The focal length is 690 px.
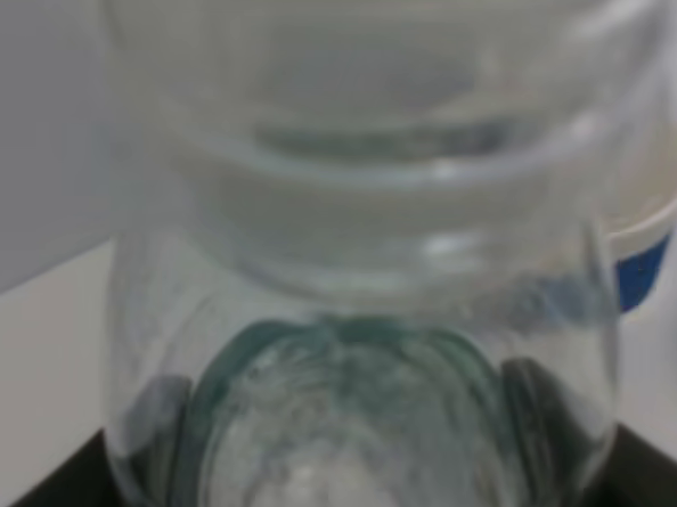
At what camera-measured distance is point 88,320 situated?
362 mm

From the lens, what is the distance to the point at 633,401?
251 mm

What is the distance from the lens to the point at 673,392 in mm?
249

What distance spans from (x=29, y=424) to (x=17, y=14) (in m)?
0.191

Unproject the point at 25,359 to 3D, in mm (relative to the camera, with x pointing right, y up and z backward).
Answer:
(-164, -55, -364)

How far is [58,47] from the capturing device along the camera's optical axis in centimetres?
30.2

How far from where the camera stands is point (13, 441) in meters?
0.337

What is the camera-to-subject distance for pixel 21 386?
13.97 inches

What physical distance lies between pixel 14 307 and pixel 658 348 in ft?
1.065

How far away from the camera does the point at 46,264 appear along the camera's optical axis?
38.7 cm

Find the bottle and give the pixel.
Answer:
[351,320]

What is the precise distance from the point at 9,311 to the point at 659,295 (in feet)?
1.075

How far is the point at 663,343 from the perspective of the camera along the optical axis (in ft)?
0.852

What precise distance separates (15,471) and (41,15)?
20.6 centimetres

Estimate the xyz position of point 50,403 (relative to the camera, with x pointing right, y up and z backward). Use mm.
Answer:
(-142, -74, -343)
